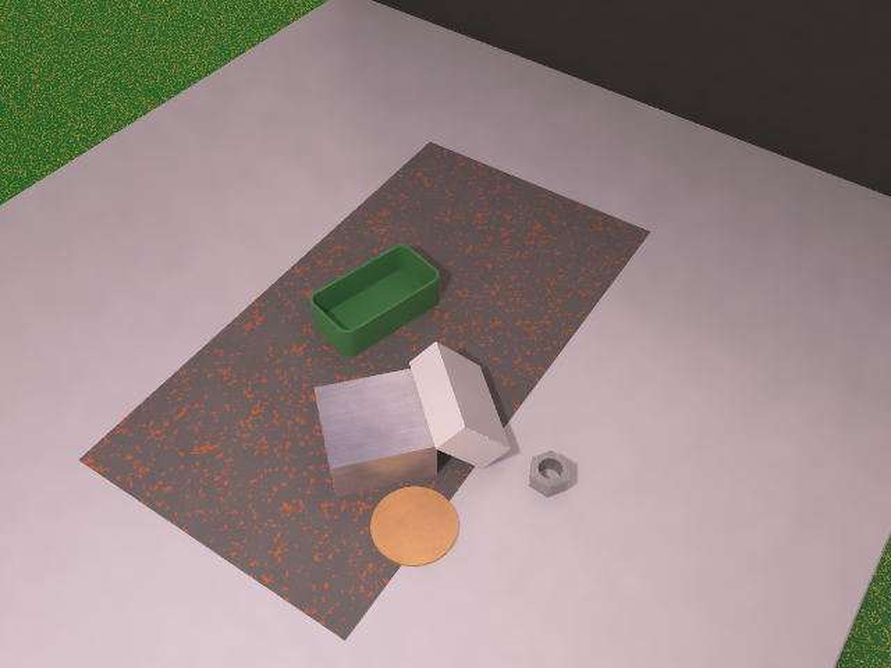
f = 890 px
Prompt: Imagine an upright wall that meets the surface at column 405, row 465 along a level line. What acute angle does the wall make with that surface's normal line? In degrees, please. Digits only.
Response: 90

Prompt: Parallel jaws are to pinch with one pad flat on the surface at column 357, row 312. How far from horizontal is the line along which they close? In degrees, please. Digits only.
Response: 90

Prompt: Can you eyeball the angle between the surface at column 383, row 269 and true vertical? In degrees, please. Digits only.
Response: 1

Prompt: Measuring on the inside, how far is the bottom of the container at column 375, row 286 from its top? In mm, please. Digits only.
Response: 38

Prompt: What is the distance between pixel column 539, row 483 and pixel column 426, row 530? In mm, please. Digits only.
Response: 123

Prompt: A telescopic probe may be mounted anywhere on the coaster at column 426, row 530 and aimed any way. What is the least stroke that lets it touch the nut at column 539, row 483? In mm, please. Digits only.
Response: 82

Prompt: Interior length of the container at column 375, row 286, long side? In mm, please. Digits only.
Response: 139

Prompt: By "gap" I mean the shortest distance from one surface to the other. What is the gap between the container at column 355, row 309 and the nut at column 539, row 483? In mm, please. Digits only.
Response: 240

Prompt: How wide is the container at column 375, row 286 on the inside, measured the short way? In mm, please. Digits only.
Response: 71

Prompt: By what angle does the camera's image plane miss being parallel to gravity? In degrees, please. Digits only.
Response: 49

